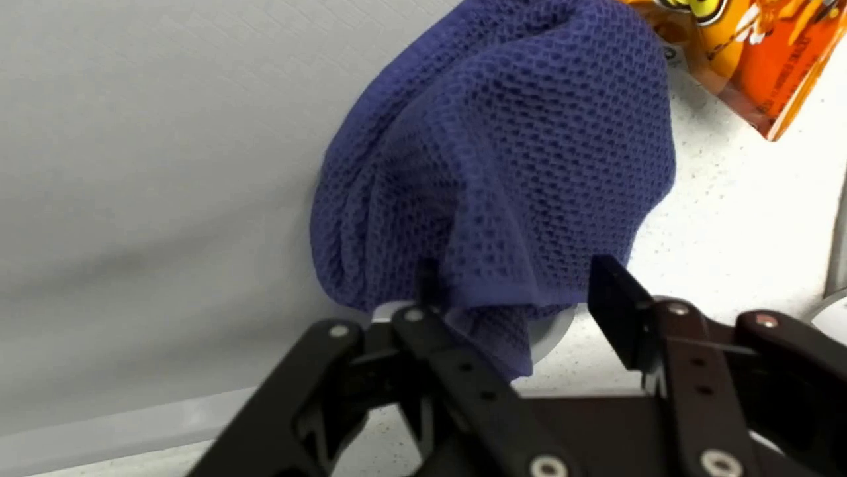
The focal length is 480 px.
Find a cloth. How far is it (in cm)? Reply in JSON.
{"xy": [498, 169], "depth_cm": 17.6}
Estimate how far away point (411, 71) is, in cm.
20.5
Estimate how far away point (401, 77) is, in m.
0.20
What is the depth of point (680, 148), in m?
0.26
